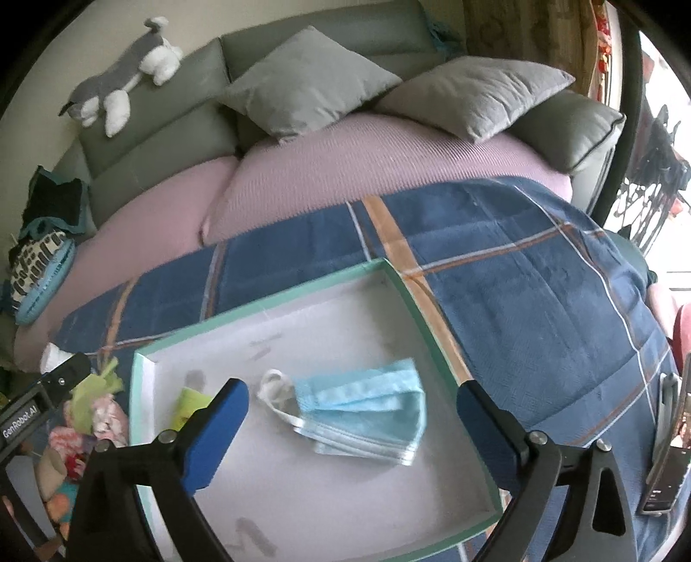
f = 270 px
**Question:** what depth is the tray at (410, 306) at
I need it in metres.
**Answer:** Estimated at 0.208 m.

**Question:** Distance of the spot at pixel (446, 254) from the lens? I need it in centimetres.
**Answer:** 25.3 cm from the camera.

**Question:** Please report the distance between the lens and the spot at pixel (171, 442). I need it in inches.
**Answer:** It's about 2.4 in away.

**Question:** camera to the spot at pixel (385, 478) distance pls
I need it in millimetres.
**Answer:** The spot at pixel (385, 478) sits about 155 mm away.

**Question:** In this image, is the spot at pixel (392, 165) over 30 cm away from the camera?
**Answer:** yes

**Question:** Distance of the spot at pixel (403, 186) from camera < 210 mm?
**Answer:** no

